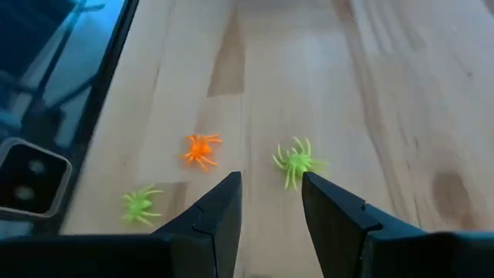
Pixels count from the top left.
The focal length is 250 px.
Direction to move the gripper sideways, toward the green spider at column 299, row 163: right.
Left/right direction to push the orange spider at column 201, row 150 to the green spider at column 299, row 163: right.
